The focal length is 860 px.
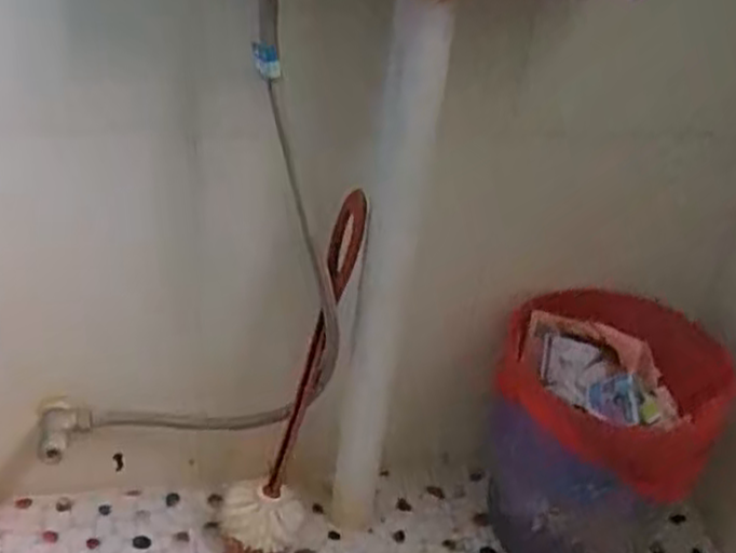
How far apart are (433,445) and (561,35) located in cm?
48.9

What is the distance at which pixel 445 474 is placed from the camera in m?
1.008

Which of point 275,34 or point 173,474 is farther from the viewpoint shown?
point 173,474

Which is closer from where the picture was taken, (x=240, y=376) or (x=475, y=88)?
(x=475, y=88)

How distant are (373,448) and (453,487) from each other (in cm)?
11.7

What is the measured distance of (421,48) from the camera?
0.661m

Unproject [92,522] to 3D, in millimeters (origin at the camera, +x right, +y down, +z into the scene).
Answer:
(-303, 270, 935)

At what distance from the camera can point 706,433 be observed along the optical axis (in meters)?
0.935

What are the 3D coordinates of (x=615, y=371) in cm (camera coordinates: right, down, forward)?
(24.0, 9.2, 83.5)

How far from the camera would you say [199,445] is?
3.066ft

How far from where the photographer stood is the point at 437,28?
2.116 feet

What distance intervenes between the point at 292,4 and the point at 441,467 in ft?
1.918

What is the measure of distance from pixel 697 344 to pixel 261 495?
1.583 ft

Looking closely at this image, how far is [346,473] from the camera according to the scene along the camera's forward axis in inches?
37.00

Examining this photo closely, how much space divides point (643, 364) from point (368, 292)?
27.3 centimetres

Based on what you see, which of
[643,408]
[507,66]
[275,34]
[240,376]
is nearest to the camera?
[275,34]

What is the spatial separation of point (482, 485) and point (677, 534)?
8.60 inches

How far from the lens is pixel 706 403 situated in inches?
36.49

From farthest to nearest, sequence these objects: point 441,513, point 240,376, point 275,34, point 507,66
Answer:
point 441,513 > point 240,376 > point 507,66 > point 275,34

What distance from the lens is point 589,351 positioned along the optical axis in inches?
33.23

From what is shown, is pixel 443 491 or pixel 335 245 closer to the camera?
pixel 335 245

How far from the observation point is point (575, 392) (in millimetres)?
876

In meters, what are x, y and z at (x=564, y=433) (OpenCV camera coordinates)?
(0.212, 0.169, 0.925)
